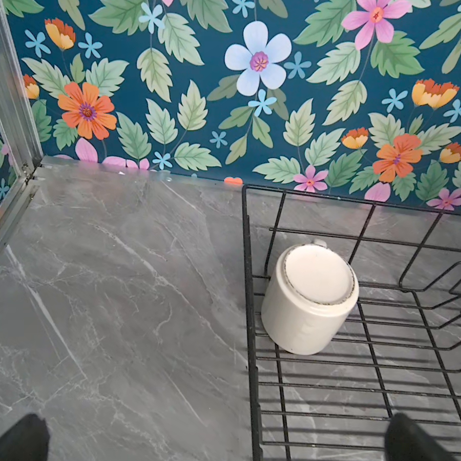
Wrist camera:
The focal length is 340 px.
Not the length, the width: how wide is the white mug? Round it. I'd say 8 centimeters.
How far is the white mug from where the picture was taken? Round it. That's 33 centimeters.
